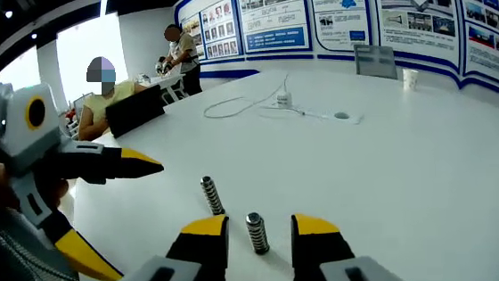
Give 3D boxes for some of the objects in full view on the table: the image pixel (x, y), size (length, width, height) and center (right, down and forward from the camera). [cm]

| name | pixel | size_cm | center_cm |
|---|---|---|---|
| metal spring | [256, 228] | [1.3, 1.1, 5.7] | [0.8, 9.0, 15.7] |
| metal spring | [208, 185] | [1.6, 0.7, 5.6] | [-4.3, 6.9, 21.2] |

